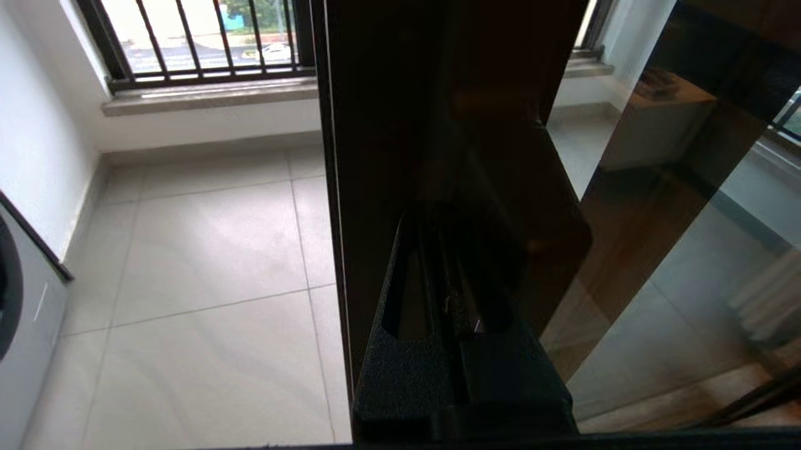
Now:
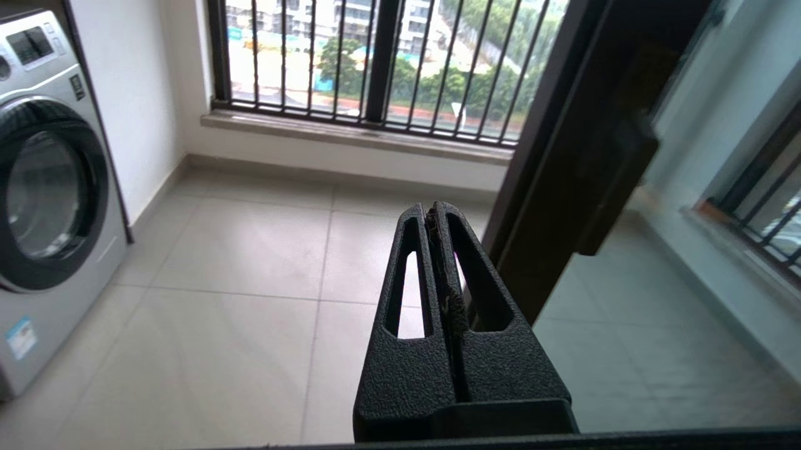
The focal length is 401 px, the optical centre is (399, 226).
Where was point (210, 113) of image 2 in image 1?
[112, 99]
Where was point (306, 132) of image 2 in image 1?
[236, 96]
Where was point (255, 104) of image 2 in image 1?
[164, 75]
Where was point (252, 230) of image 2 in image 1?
[209, 227]
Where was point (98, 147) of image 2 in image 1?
out of view
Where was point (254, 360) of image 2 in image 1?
[258, 377]
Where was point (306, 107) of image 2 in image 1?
[228, 66]
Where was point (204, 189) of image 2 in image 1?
[136, 191]
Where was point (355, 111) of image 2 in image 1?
[286, 54]
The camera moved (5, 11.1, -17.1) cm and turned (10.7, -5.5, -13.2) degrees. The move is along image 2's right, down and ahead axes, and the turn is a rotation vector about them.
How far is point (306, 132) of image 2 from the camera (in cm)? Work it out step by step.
Match in image 1: (236, 96)
Lens distortion: small
Without the rotation = (236, 96) rotated by (-10.7, 5.5, 13.2) degrees = (308, 150)
Shift in y = 150 − 132 = 18 px
Pixels from centre = 150 − 226 = -76 px
Depth = (focal length × move down − pixels from centre × move ahead) ÷ shift = (401 × 11.1 − (-76) × (-17.1)) ÷ 18 = (4451.1 − 1299.6) ÷ 18 = 3151.5 ÷ 18 = 175.1 cm
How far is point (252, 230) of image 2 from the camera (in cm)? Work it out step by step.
Match in image 1: (209, 227)
Lens distortion: small
Without the rotation = (209, 227) rotated by (-10.7, 5.5, 13.2) degrees = (249, 262)
Shift in y = 262 − 230 = 32 px
Pixels from centre = 262 − 226 = 36 px
Depth = (focal length × move down − pixels from centre × move ahead) ÷ shift = (401 × 11.1 − 36 × (-17.1)) ÷ 32 = (4451.1 − (-615.6)) ÷ 32 = 5066.7 ÷ 32 = 158.3 cm
